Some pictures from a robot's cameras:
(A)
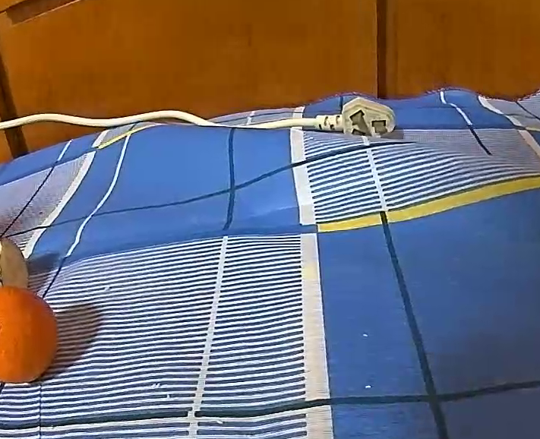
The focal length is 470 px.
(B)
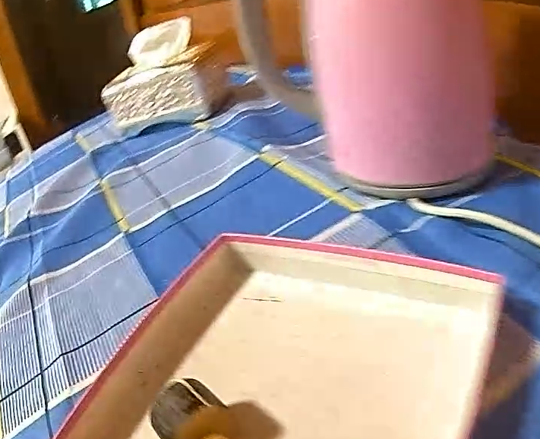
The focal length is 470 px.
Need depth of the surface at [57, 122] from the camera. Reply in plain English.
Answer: Estimated at 101.9 inches.
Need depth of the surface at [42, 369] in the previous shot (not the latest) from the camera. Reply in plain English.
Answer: I'd estimate 6.5 inches.
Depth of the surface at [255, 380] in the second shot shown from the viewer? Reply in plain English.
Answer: Depth: 9.6 inches.
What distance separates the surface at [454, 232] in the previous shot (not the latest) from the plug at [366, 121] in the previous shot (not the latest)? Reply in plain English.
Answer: approx 5.3 inches
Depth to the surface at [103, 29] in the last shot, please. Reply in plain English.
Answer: I'd estimate 147.1 inches.
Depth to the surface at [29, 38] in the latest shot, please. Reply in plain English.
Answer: Depth: 133.1 inches.
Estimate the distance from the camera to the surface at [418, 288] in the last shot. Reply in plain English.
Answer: Its depth is about 10.0 inches.
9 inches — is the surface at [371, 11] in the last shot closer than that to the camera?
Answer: No.
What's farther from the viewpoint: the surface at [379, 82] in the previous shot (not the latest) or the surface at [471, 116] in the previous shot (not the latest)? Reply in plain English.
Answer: The surface at [379, 82] in the previous shot (not the latest) is farther.
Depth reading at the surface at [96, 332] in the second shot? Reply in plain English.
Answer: It's 12.8 inches away.
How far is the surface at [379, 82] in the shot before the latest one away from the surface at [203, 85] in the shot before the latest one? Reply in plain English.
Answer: Somewhere around 6.5 inches.
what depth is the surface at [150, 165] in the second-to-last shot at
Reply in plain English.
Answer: 12.7 inches or so.
